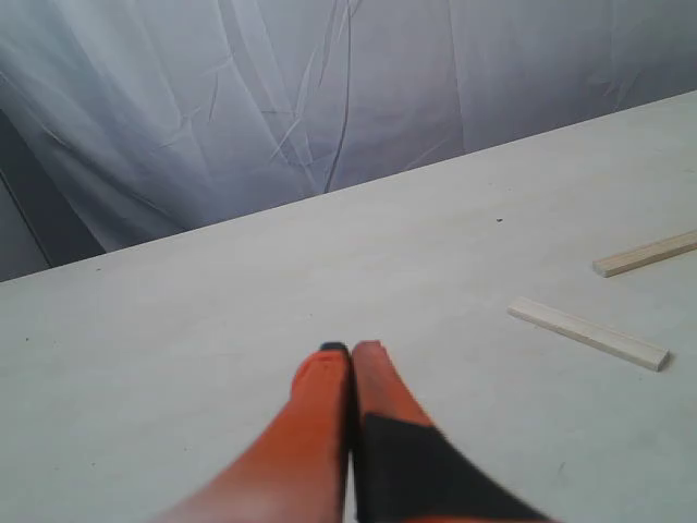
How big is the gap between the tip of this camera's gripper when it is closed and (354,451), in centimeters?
1.9

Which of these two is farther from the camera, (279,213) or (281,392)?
(279,213)

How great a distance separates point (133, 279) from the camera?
0.602 metres

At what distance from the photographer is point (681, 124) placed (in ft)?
2.194

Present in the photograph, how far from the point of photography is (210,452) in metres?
0.359

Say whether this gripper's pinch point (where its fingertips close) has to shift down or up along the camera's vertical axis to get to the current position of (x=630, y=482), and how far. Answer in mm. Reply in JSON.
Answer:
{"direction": "down", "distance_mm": 96}

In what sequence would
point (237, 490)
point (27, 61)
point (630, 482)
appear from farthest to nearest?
point (27, 61), point (630, 482), point (237, 490)

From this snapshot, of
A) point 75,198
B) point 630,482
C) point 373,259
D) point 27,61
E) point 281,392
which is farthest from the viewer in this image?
point 75,198

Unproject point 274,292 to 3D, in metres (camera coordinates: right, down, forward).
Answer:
(-0.069, 0.053, 0.517)

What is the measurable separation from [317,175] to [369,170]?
8.4cm

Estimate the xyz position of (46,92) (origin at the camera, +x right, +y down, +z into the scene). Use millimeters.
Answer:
(-426, -206, 769)

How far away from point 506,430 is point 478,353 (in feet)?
0.231

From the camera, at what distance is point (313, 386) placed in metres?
0.094

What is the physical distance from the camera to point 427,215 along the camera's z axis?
0.593 m

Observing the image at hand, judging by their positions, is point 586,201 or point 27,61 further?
point 27,61

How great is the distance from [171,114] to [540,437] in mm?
650

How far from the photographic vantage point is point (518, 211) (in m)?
0.559

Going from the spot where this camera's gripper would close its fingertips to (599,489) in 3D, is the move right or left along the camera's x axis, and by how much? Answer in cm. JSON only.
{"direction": "right", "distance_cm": 13.0}

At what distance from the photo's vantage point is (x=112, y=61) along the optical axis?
0.727m

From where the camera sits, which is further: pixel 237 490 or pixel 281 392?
pixel 281 392

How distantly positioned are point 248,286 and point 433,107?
44.2 centimetres

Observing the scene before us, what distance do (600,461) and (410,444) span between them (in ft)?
0.890

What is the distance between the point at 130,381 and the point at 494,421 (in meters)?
0.290

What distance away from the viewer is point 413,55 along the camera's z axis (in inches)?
30.61

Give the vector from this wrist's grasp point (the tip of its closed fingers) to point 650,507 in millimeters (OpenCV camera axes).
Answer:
(150, 103, 150)

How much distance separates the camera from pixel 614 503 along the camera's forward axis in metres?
0.275

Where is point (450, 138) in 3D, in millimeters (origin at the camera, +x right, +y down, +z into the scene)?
(164, -156, 851)
